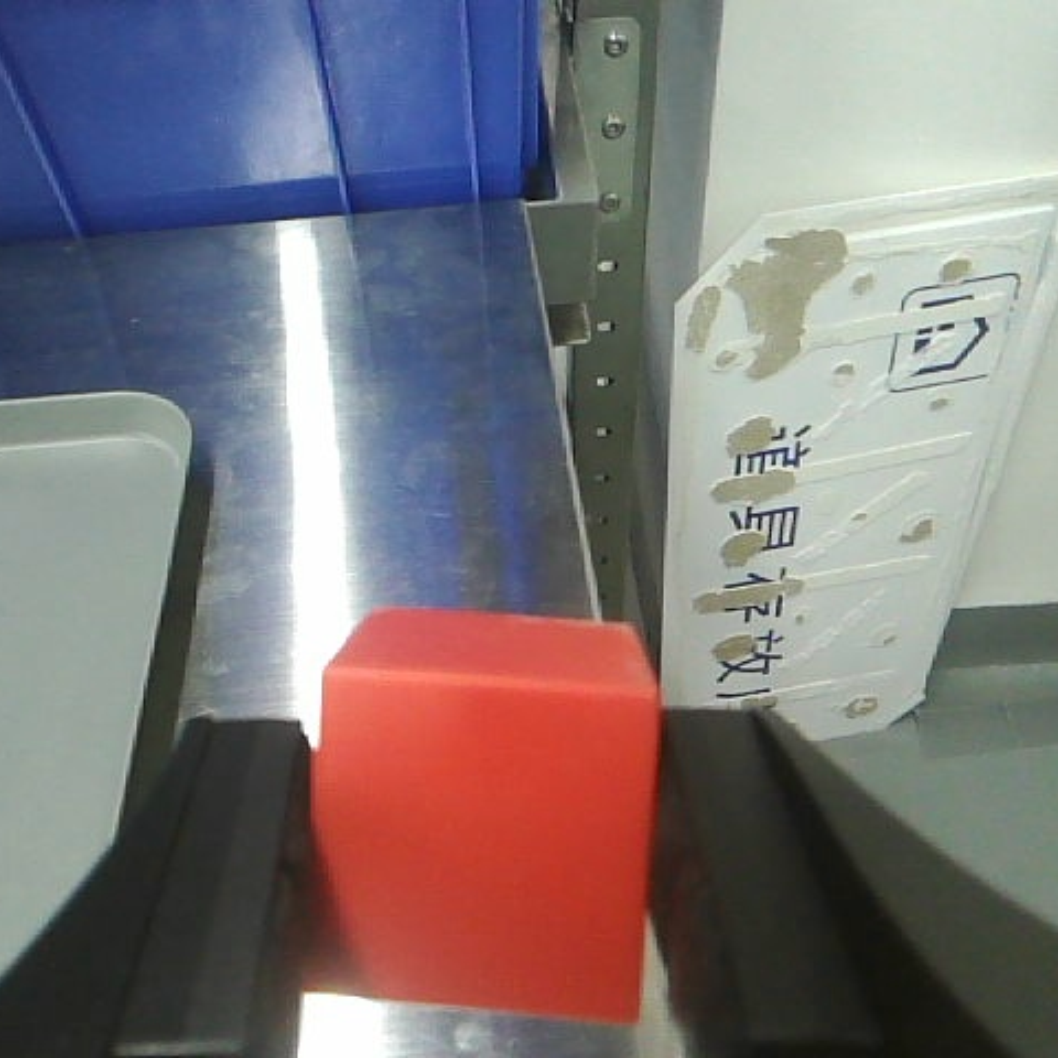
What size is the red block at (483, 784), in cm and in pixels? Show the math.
Actual span ~ 3.7 cm
Opposite edges: (467, 1003), (496, 616)
Span in pixels = sqrt((496 - 467)**2 + (1003 - 616)**2) = 388 px
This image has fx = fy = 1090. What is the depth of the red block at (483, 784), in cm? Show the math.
Distance from the camera = focal length * actual span / span in pixels = 1090 * 3.7 / 388 = 10.4 cm
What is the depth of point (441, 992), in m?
0.10
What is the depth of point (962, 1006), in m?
0.07
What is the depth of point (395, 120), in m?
0.50
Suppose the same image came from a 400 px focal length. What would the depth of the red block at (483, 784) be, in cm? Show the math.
Distance from the camera = focal length * actual span / span in pixels = 400 * 3.7 / 388 = 3.8 cm
